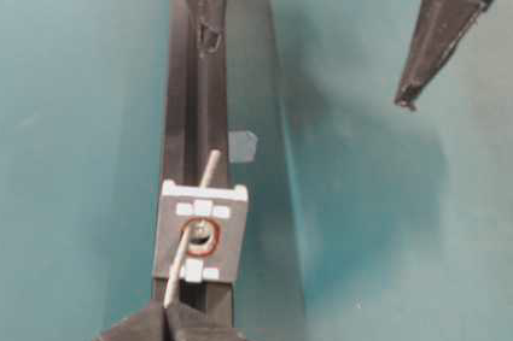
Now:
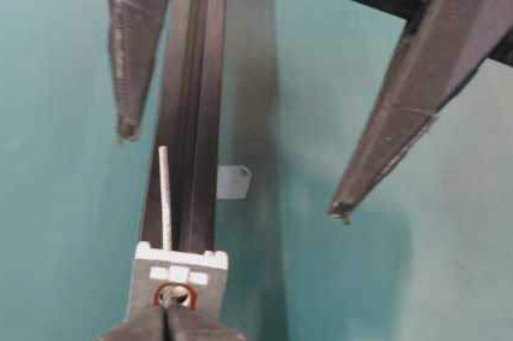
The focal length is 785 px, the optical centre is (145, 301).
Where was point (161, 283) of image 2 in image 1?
[186, 219]
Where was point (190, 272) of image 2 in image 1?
[213, 206]
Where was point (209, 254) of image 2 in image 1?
[229, 189]
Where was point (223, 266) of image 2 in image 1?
[244, 199]
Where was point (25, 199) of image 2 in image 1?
[46, 170]
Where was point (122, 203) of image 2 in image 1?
[137, 169]
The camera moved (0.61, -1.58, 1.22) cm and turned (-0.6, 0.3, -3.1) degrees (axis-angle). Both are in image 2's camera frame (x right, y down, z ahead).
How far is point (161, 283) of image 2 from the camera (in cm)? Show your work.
In image 1: (186, 219)
Lens distortion: small
Without the rotation = (186, 219) rotated by (0.6, -0.3, 3.1) degrees = (187, 213)
Disparity in y = 213 − 283 = -70 px
Pixels from centre = 213 − 301 = -88 px
Depth = (focal length × move down − pixels from centre × move ahead) ÷ disparity = (785 × (-1.58) − (-88) × 1.22) ÷ (-70) = (-1240.3 − (-107.36)) ÷ (-70) = -1132.94 ÷ (-70) = 16.2 cm
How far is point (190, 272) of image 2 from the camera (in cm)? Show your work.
In image 1: (213, 206)
Lens distortion: small
Without the rotation = (213, 206) rotated by (0.6, -0.3, 3.1) degrees = (214, 201)
Disparity in y = 201 − 272 = -71 px
Pixels from centre = 201 − 301 = -100 px
Depth = (focal length × move down − pixels from centre × move ahead) ÷ disparity = (785 × (-1.58) − (-100) × 1.22) ÷ (-71) = (-1240.3 − (-122)) ÷ (-71) = -1118.3 ÷ (-71) = 15.8 cm
